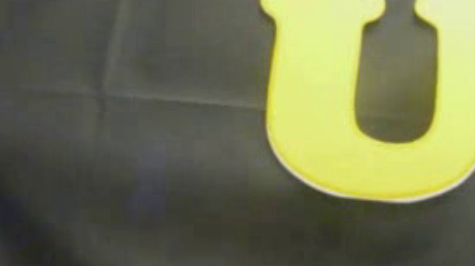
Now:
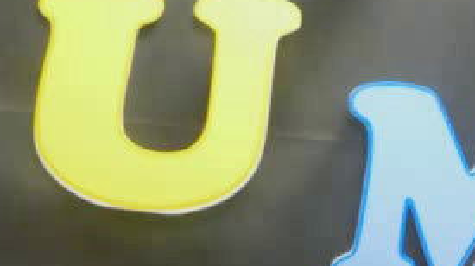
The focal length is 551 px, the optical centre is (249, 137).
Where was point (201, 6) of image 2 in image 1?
[420, 3]
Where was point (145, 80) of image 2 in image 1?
[372, 75]
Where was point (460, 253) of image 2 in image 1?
out of view
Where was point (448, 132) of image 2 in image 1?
out of view
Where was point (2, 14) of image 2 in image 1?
[220, 13]
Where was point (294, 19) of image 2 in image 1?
out of view
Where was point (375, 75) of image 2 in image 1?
out of view
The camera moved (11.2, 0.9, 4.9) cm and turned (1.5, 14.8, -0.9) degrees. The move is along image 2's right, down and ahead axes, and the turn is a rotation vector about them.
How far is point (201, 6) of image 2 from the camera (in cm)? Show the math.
Same point in image 1: (420, 3)
Lens distortion: too large to triangulate
Depth by eye ≈ 72.2 cm
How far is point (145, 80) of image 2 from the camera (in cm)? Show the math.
Same point in image 1: (372, 75)
Lens distortion: too large to triangulate
Depth by eye ≈ 71.3 cm
